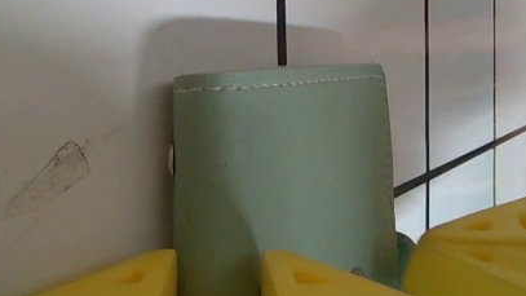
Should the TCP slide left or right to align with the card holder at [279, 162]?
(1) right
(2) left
1
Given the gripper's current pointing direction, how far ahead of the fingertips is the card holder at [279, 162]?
1.7 centimetres
